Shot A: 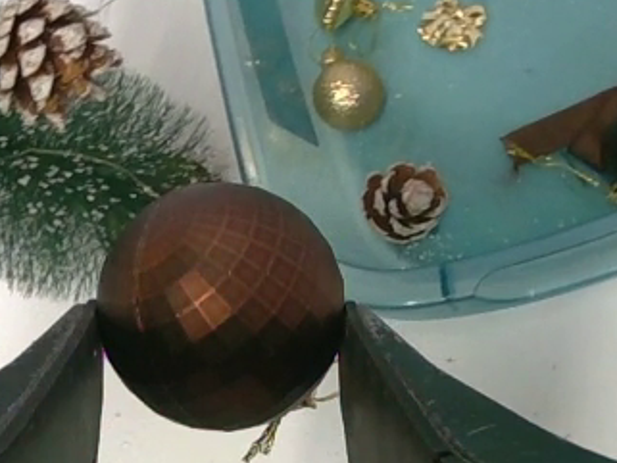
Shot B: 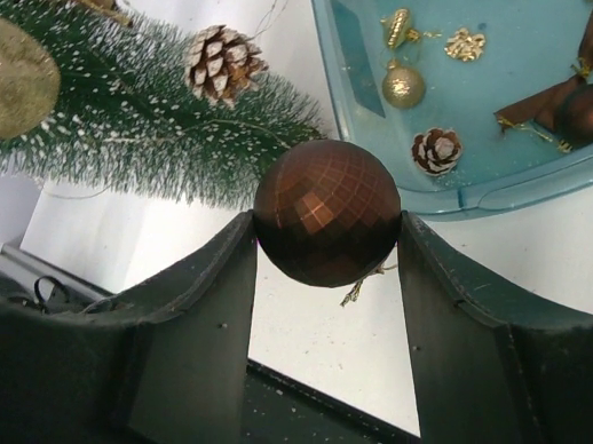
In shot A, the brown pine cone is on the right.
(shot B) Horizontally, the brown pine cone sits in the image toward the right.
